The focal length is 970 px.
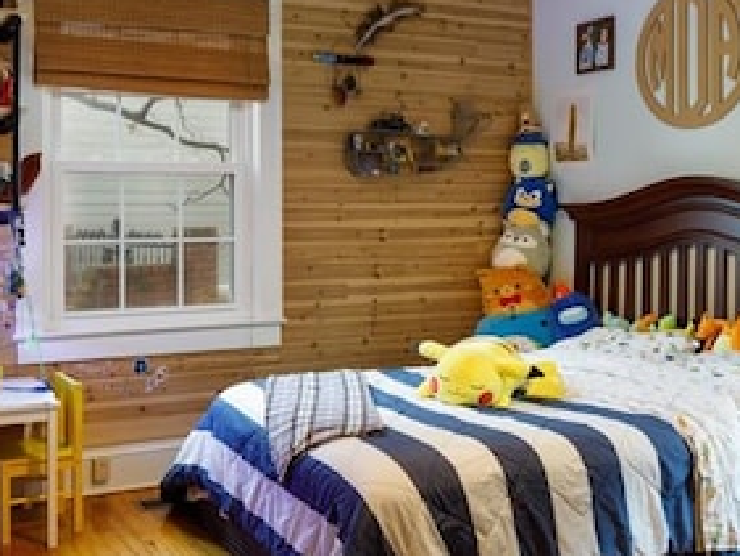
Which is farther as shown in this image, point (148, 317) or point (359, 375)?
point (148, 317)

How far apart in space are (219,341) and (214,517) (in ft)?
3.11

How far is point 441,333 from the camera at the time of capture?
493cm

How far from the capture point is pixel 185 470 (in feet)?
11.9

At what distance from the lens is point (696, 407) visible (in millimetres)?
3146

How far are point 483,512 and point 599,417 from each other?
2.06ft

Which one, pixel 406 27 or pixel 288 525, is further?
pixel 406 27

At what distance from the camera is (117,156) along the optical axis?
407 cm

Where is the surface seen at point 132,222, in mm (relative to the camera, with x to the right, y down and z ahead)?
(-1029, -241, 4131)

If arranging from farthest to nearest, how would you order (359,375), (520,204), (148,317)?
(520,204) → (148,317) → (359,375)

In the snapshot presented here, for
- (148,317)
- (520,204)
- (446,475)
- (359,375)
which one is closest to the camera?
(446,475)

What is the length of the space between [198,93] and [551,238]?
6.42 ft

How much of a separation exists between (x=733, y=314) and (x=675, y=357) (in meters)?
0.40

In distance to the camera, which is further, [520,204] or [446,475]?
[520,204]

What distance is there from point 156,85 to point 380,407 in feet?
5.66

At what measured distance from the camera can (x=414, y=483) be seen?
8.57 feet

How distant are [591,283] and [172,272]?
197cm

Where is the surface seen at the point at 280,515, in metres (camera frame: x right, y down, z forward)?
(-0.27, 0.69, 2.89)

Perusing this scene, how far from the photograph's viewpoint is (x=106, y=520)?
148 inches

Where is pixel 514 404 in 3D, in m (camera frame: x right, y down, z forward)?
(0.48, 0.42, 3.31)

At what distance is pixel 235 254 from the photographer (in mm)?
4368

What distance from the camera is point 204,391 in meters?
4.28

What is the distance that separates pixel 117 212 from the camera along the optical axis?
13.4 ft
